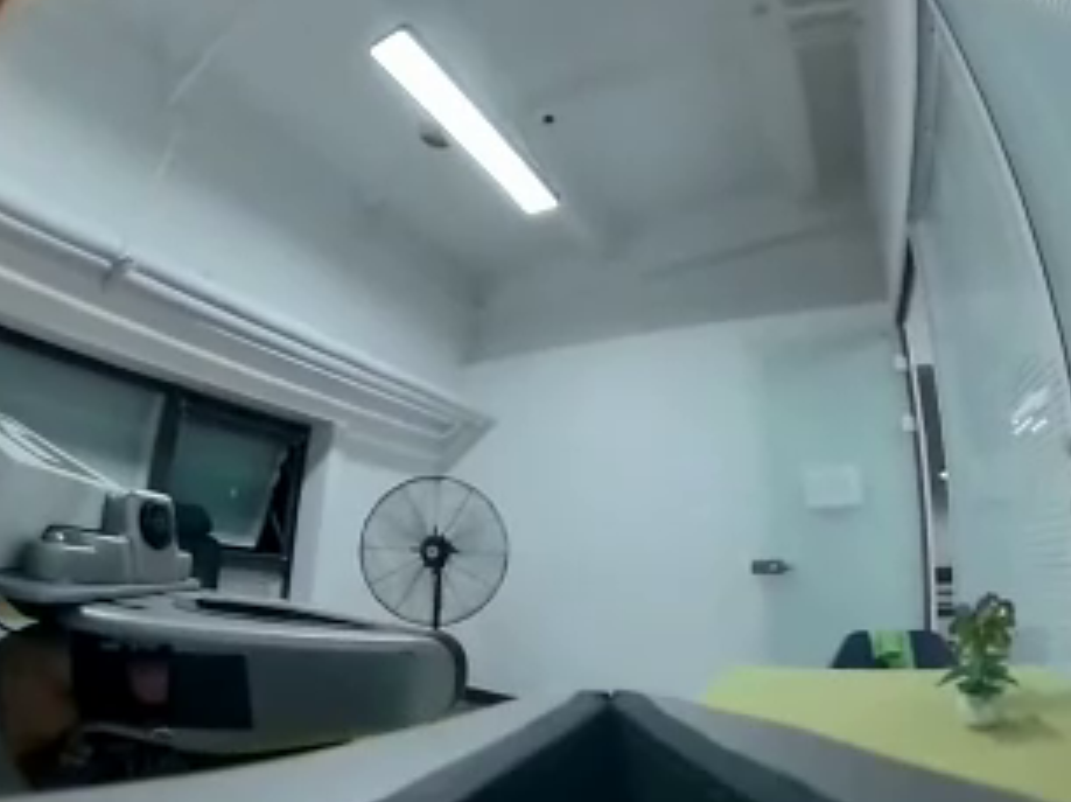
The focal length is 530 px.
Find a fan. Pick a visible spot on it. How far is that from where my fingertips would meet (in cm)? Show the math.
Where the fingertips would meet: at (575, 682), depth ≈ 10.7 cm
Fan: at (435, 544), depth ≈ 275.0 cm
Forward = object depth - fingertip depth = 275.0 - 10.7 = 264.3 cm
Right of the fingertips ≈ -92.8 cm
Down from the fingertips ≈ 54.6 cm
Total distance = sqrt(forward^2 + right^2 + down^2) = sqrt(264.3^2 + (-92.8)^2 + 54.6^2) = 285.4 cm
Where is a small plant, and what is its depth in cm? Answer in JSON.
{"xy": [981, 674], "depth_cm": 53.7}
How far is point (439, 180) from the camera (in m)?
3.160
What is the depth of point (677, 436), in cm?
314.2
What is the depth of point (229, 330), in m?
2.254
